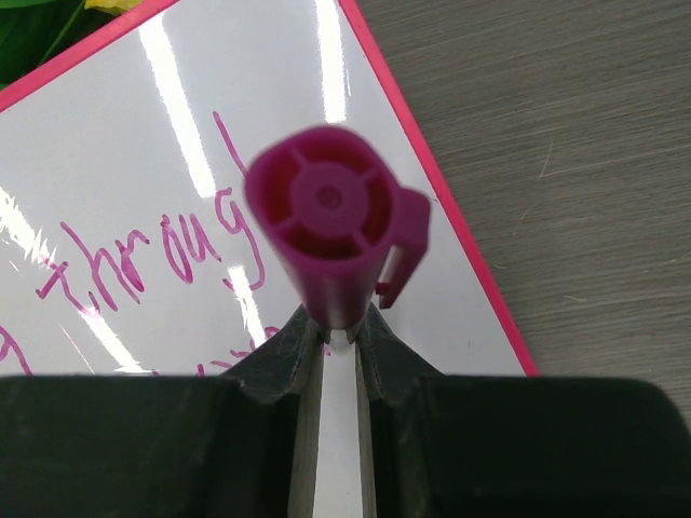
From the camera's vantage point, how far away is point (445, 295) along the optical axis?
18.7 cm

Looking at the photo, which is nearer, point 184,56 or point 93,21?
point 184,56

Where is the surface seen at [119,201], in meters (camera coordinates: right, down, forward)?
(-0.099, -0.025, 0.182)

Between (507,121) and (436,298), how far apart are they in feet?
0.57

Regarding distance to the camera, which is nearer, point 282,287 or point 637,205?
point 282,287

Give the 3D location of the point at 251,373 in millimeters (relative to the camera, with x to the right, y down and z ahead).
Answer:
(-19, 22, 81)

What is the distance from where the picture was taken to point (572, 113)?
284 millimetres

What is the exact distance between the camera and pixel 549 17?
0.31 metres

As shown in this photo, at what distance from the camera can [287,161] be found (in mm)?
60

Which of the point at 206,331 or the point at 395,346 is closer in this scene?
the point at 395,346

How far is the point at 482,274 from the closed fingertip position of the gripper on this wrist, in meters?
0.07

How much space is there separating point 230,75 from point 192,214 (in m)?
0.06

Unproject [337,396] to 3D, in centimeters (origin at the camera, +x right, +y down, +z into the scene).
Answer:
(-0.5, 6.5, 19.7)

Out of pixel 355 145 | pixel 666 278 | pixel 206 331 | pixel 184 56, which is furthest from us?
pixel 666 278

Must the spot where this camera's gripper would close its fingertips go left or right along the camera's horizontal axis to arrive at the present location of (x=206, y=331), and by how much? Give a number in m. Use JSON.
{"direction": "left", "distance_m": 0.061}

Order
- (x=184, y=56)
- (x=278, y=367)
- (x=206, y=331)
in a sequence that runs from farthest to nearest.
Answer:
(x=206, y=331) → (x=184, y=56) → (x=278, y=367)

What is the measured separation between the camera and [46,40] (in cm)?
27.1

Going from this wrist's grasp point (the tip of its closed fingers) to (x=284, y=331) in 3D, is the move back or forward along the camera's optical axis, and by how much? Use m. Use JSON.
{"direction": "back", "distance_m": 0.039}

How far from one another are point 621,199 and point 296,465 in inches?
10.76

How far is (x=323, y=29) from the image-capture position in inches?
6.58

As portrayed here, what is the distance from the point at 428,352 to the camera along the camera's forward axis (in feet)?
0.63

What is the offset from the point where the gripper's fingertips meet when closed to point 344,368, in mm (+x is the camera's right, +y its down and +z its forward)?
(2, 33, 45)

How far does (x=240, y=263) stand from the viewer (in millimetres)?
186

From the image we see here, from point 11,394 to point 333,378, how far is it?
170 millimetres

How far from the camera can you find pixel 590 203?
26.7cm

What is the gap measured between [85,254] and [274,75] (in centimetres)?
11.4
